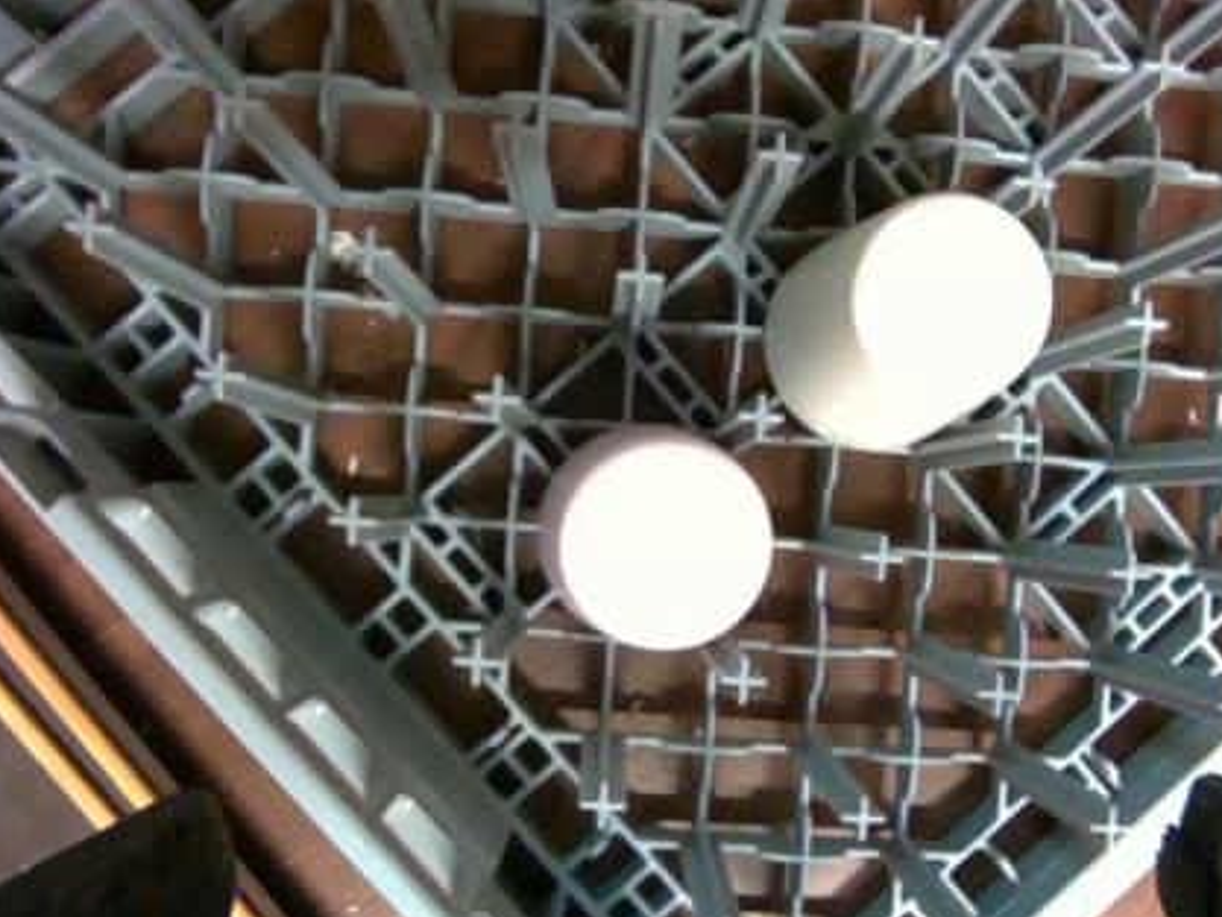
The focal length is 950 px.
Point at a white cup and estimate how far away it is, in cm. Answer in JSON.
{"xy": [909, 309], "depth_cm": 25.8}
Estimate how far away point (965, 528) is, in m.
0.358
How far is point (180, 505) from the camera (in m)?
0.302
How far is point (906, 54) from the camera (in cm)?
32.5
